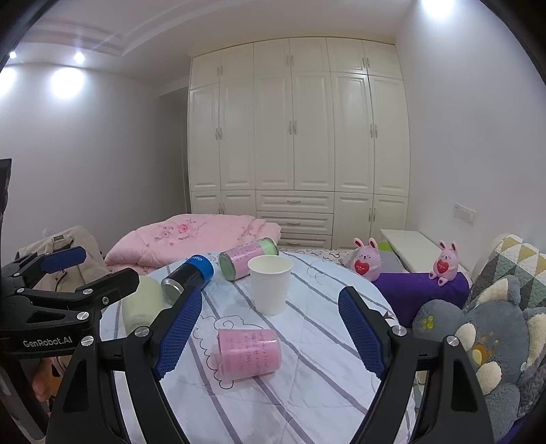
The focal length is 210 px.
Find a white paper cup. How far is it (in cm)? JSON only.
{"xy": [272, 292], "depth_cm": 32.0}
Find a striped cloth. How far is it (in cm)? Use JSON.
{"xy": [319, 397], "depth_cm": 18.0}
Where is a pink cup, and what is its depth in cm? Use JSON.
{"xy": [249, 353], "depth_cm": 20.2}
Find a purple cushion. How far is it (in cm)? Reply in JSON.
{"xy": [406, 292], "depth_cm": 60.5}
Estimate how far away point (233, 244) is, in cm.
119.4
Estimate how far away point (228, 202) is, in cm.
224.3
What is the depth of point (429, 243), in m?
1.257
